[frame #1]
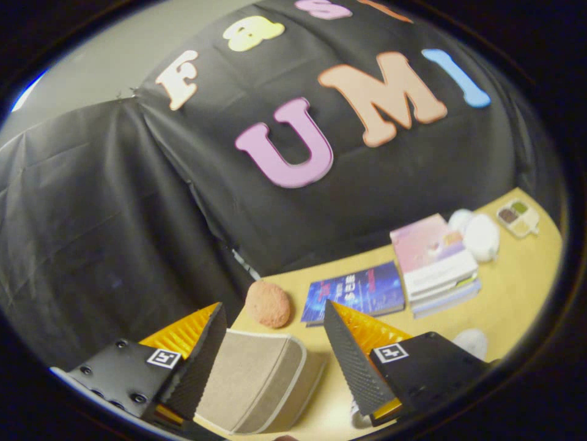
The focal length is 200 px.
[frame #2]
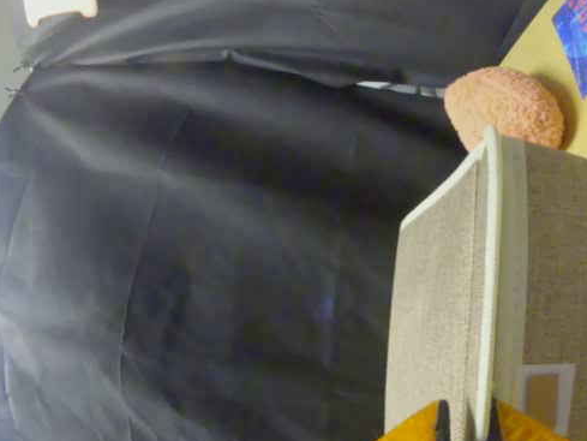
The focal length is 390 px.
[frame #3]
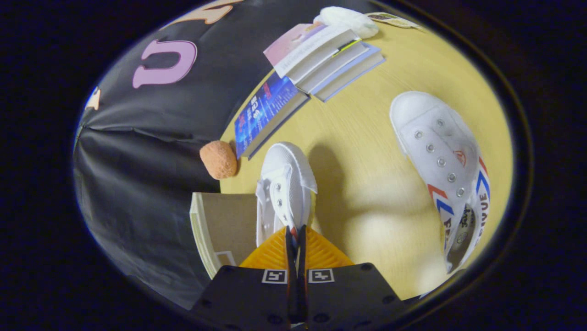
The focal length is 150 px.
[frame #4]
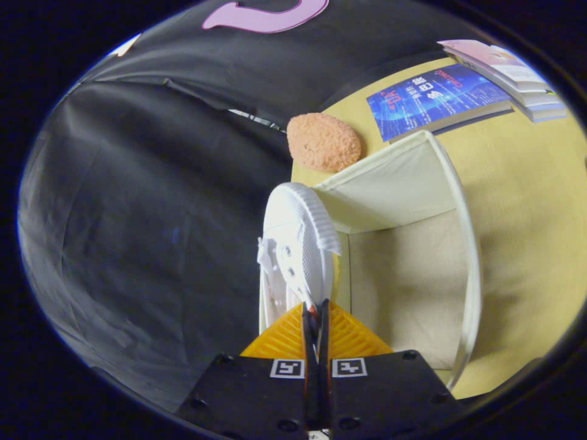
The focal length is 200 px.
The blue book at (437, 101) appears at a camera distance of 8.1in.
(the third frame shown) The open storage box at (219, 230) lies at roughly 7.9in from the camera.
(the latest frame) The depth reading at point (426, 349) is 6.9in.
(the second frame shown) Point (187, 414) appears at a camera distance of 23.4in.
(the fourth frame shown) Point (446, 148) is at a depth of 8.7in.
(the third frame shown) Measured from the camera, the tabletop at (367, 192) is 7.9in away.
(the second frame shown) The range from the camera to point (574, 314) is 4.6in.
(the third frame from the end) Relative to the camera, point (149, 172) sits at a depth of 31.2in.
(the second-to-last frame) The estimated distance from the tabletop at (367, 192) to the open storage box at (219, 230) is 9.3in.
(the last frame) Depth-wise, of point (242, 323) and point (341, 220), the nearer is point (341, 220).
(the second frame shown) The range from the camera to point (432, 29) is 23.6in.
